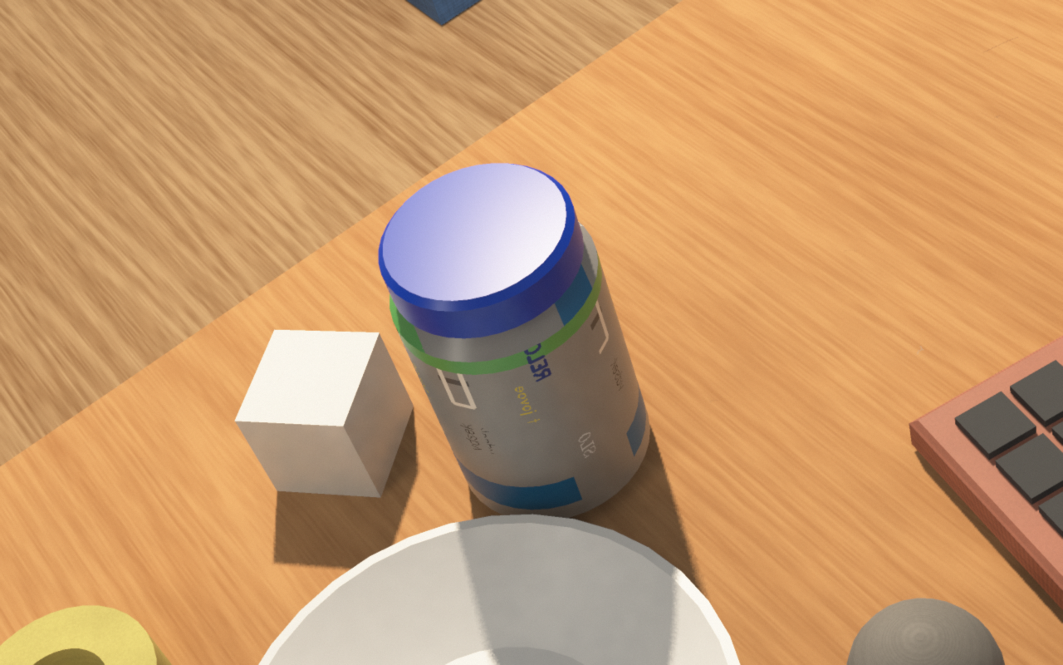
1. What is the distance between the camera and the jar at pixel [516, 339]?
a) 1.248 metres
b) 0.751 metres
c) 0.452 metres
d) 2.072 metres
c
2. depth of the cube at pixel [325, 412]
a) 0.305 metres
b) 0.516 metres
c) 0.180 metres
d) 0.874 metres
b
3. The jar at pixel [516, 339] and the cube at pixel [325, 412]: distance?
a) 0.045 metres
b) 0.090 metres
b
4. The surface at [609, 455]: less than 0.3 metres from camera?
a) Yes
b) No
b
